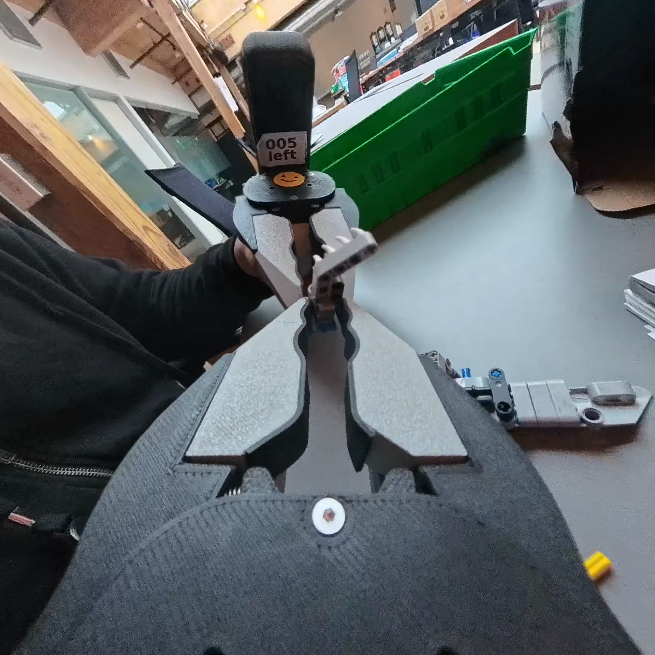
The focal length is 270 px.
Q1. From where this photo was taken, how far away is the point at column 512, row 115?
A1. Around 35.2 cm

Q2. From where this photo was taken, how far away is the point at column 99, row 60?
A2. Around 381.2 cm

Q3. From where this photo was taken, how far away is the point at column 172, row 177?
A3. Around 117.7 cm

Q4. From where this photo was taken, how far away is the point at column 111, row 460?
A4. Around 24.0 cm

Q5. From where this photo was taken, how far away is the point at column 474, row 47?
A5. Around 63.9 cm

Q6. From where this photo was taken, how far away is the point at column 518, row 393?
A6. Around 14.0 cm

